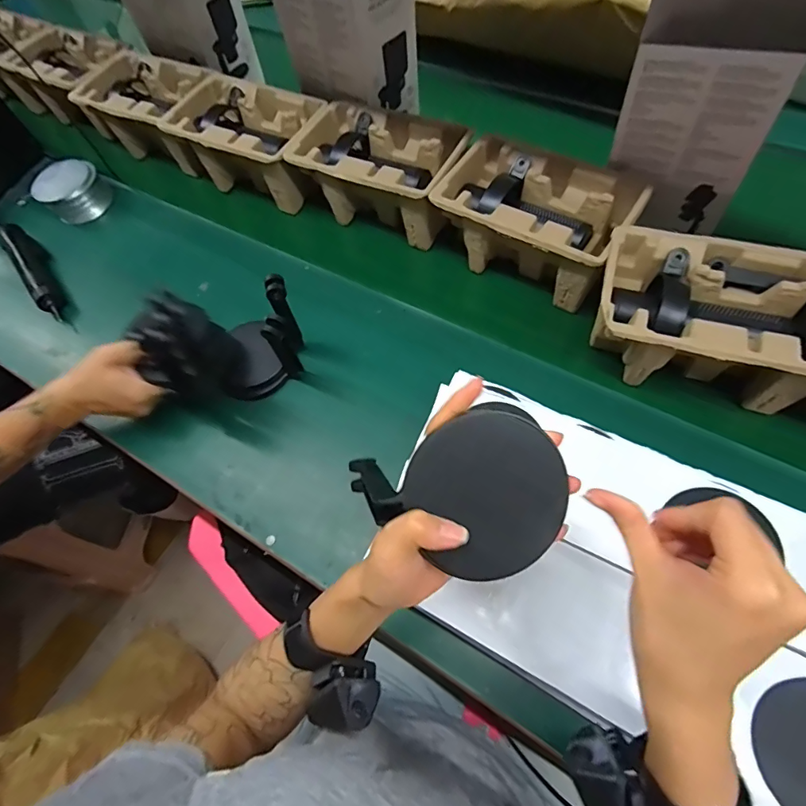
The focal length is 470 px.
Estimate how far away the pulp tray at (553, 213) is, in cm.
59.6
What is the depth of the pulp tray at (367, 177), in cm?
67.1
